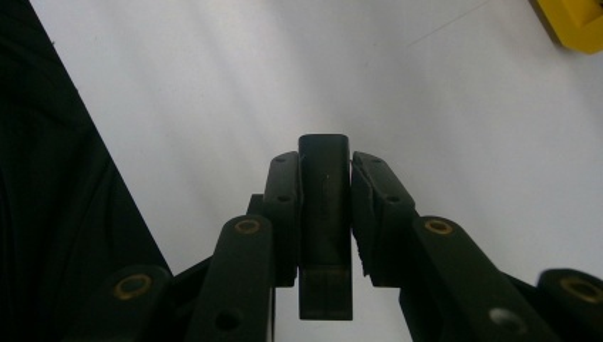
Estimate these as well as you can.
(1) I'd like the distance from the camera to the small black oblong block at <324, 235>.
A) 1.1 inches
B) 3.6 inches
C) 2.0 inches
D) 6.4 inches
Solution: B
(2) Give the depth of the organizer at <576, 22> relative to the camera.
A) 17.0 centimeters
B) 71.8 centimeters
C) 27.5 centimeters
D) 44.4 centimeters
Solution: A
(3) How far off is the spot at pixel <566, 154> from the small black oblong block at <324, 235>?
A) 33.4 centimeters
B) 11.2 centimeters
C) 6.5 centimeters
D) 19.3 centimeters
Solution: D
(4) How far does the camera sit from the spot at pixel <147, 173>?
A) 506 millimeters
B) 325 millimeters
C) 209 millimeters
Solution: C
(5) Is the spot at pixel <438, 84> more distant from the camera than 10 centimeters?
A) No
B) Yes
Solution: B
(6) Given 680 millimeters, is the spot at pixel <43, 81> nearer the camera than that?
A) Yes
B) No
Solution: A
